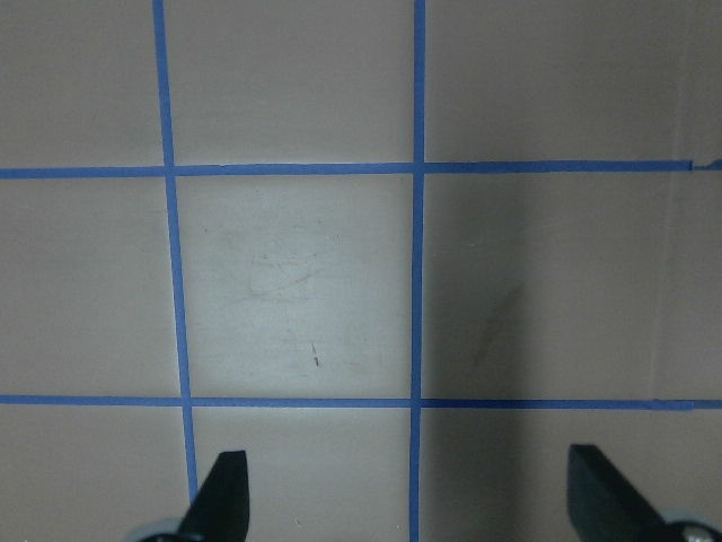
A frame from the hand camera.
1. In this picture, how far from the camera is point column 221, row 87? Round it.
It's about 49 centimetres away.
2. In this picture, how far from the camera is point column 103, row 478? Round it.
It's about 57 centimetres away.
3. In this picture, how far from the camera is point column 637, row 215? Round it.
It's about 50 centimetres away.
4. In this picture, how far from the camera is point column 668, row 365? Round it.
It's about 52 centimetres away.
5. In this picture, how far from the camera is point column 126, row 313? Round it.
It's about 53 centimetres away.
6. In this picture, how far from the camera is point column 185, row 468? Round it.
It's about 56 centimetres away.
